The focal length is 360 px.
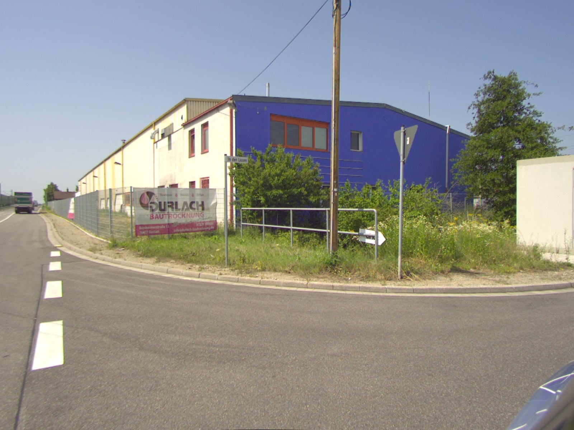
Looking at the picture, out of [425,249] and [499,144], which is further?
[499,144]

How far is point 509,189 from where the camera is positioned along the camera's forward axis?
75.1 feet

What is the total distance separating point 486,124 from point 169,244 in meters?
22.8

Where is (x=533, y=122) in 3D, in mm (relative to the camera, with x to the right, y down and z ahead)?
(15236, -5518, 23012)

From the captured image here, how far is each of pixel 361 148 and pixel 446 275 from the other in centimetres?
1534

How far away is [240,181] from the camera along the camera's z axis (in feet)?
52.6

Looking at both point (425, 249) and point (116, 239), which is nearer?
point (425, 249)

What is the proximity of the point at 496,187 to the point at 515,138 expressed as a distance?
17.1 ft

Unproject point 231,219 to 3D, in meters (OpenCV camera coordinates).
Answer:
(-2.73, 0.23, 17.35)

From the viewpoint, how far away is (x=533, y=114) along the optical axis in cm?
2311

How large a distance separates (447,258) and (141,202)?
33.9ft

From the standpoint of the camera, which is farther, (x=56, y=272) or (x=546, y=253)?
(x=546, y=253)

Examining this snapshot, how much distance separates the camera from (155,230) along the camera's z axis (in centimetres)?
1335

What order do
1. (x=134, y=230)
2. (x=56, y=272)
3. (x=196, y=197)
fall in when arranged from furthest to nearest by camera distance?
(x=196, y=197) → (x=134, y=230) → (x=56, y=272)

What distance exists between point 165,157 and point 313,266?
2152 cm

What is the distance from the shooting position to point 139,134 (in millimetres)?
34255

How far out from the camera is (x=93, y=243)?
13603 millimetres

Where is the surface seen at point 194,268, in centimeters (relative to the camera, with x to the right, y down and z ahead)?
(-220, 123, 828)

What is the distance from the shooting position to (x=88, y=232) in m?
19.0

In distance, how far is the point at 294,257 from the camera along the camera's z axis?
8.75 meters

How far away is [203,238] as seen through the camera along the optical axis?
12368 millimetres

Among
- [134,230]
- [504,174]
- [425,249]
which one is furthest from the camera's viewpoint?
[504,174]

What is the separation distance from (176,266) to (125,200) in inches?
216
